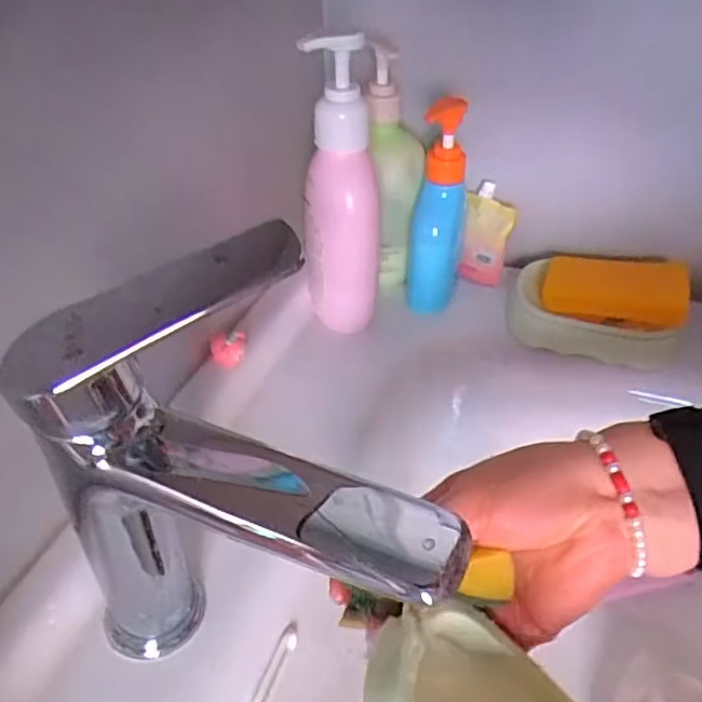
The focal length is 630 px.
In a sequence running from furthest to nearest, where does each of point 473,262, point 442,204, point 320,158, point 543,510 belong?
point 473,262 → point 442,204 → point 320,158 → point 543,510

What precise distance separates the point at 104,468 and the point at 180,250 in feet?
1.50

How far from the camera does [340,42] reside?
0.40 metres

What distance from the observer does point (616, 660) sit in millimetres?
433

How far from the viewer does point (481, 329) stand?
0.57m

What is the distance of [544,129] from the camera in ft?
1.74

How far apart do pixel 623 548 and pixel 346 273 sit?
0.28 m

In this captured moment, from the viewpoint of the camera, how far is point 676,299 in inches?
19.01

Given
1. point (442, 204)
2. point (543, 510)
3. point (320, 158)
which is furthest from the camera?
point (442, 204)

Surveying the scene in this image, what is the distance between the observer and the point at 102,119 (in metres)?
0.54

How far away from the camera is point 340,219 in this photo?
46.4 centimetres

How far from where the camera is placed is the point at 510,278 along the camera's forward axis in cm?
59.1

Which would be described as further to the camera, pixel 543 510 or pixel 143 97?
pixel 143 97

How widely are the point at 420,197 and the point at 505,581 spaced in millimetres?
331

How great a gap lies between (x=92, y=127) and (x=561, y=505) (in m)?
0.49

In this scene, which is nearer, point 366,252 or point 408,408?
point 366,252

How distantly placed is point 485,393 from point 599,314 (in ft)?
0.36

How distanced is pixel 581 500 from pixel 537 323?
247 millimetres

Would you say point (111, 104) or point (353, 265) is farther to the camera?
point (111, 104)

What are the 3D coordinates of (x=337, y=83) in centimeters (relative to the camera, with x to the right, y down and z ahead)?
(-0.9, -17.9, 42.3)

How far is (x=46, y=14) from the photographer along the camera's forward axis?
1.529ft

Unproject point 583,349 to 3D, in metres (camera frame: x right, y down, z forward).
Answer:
(0.185, -0.001, 0.504)

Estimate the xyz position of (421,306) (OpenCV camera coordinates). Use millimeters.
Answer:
(62, -39, 551)
